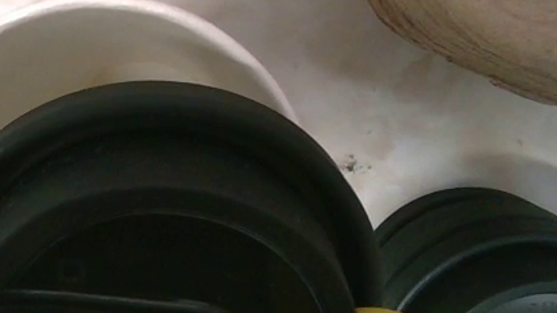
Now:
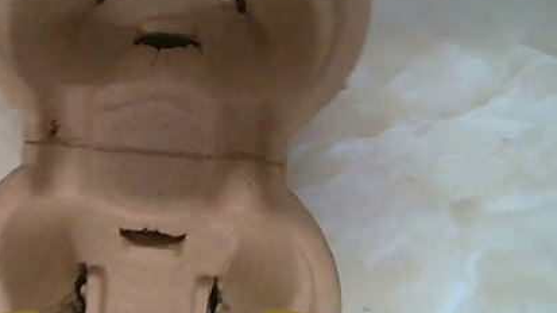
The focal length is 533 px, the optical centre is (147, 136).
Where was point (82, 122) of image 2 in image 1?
out of view
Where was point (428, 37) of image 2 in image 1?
out of view
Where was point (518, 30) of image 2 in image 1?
out of view
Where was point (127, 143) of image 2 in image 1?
out of view
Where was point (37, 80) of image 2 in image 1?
out of view
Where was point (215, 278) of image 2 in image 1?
out of view
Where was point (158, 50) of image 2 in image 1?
out of view
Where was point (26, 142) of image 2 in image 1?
out of view
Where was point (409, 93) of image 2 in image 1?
out of view
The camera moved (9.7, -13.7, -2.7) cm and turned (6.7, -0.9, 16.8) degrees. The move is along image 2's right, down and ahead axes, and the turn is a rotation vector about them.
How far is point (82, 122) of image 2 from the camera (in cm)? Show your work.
Same point in image 1: out of view, so can't triangulate
Depth ≈ 14.4 cm
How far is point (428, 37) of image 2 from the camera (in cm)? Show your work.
Same point in image 1: out of view, so can't triangulate
Depth ≈ 21.0 cm
